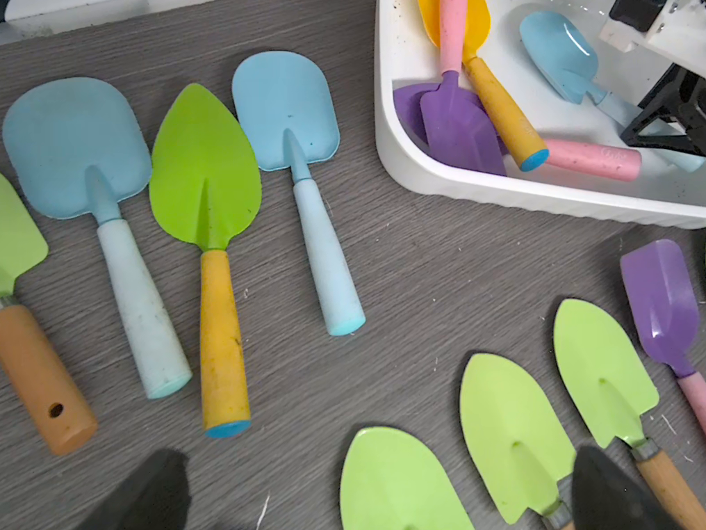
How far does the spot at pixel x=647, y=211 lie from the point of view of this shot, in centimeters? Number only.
33.3
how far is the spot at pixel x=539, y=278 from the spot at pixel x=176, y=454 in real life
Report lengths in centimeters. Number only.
32.9
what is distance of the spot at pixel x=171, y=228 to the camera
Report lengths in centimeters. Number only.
30.6
